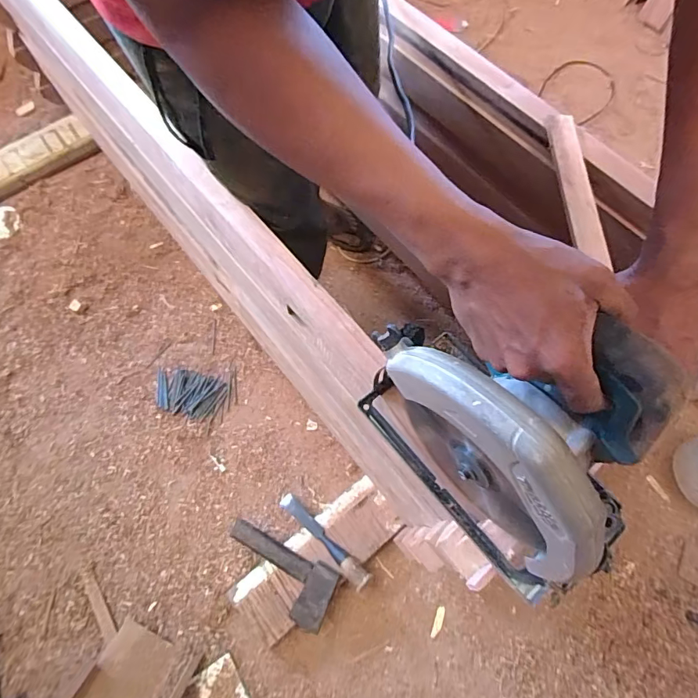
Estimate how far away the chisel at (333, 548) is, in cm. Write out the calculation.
Opposite edges: (282, 497), (366, 584)
True size ~ 25.4 cm
Apparent size = sqrt((366 - 282)**2 + (584 - 497)**2) = 121 px
Focal length ~ 450 px
Depth = focal length * true size / apparent size = 450 * 25.4 / 121 = 94.5 cm
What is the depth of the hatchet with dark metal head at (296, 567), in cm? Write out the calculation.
Opposite edges: (230, 534), (335, 591)
True size ~ 24.0 cm
Apparent size = sqrt((335 - 230)**2 + (591 - 534)**2) = 119 px
Depth = focal length * true size / apparent size = 450 * 24.0 / 119 = 90.8 cm
